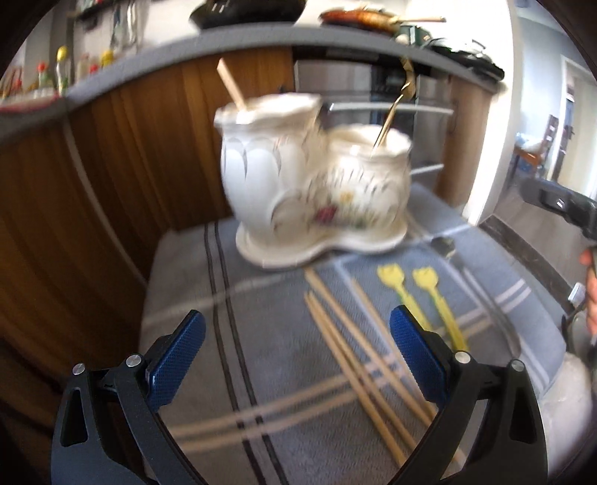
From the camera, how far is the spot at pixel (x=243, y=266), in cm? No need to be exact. 24 cm
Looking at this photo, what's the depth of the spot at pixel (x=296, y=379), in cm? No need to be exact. 15 cm
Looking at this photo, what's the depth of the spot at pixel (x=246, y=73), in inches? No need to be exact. 13 in
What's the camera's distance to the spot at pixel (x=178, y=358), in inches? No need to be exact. 3 in
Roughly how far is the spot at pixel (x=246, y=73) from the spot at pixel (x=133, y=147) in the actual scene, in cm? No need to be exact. 26 cm
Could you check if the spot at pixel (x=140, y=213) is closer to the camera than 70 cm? Yes
